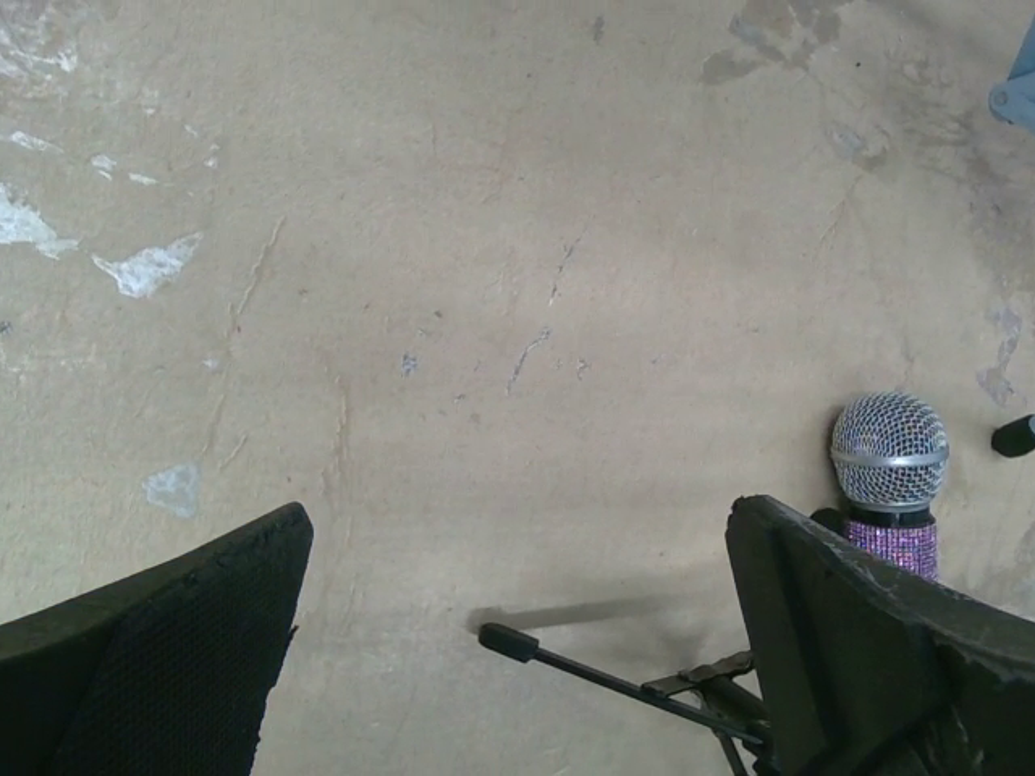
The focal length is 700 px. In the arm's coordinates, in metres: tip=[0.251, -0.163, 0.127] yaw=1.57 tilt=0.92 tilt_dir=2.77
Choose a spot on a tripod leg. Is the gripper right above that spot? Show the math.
Tripod leg: pixel (599, 678)
Spot straight below the gripper: (404, 463)
Offset right in the image ≈ 0.078 m
Offset up in the image ≈ -0.090 m
Image right, in the arm's axes = (cos(yaw), sin(yaw)) = (cos(1.57), sin(1.57)) = (0.001, 1.000)
Image up, in the arm's axes = (-sin(yaw), cos(yaw)) = (-1.000, 0.001)
Move = offset right * image right + offset up * image up = 0.078 * (0.001, 1.000) + (-0.090) * (-1.000, 0.001) = (0.090, 0.078) m
Target = tip + move = (0.251, -0.163) + (0.090, 0.078) = (0.341, -0.085) m
Distance to move = sqrt(0.090^2 + 0.078^2) = 0.119 m
Lined up (within 0.02 m)? 0.119 >= 0.02, so no
